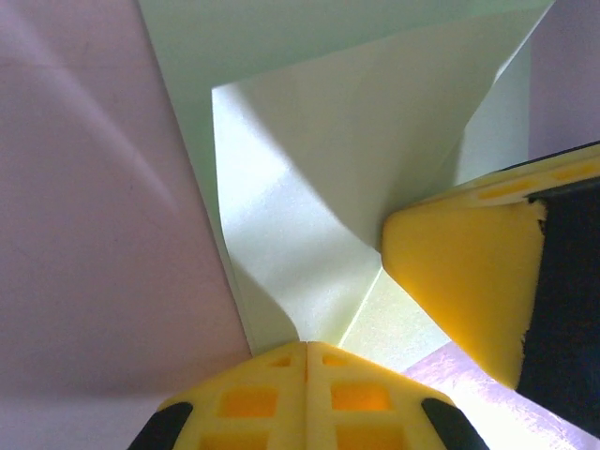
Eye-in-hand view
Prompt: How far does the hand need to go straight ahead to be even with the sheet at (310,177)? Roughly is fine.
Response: 7mm

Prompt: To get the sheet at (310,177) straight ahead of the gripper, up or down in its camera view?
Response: up

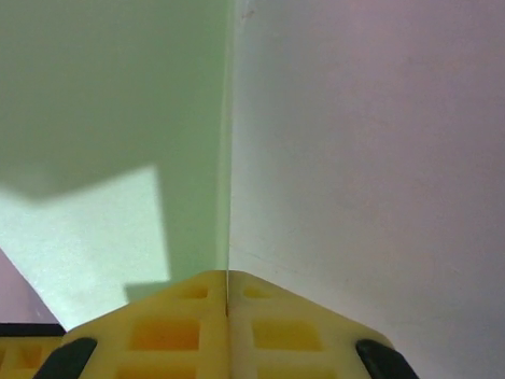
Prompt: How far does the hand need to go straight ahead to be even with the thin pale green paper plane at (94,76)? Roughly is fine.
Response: 48mm

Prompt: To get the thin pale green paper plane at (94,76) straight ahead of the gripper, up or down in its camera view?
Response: up

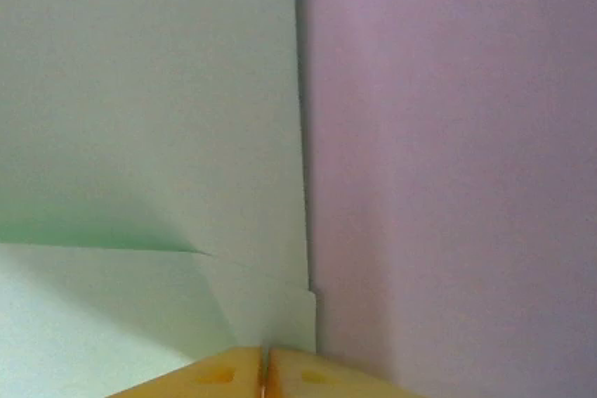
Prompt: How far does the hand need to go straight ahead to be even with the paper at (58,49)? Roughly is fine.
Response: 29mm

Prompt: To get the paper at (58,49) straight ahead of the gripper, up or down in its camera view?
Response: up

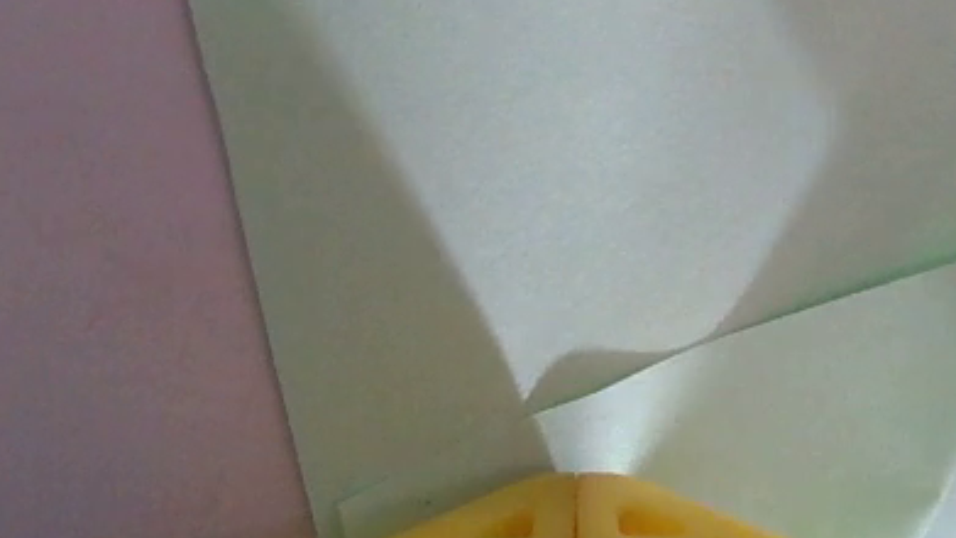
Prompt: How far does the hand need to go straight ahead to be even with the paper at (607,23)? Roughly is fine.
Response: 17mm

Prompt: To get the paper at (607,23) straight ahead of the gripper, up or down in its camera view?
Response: up

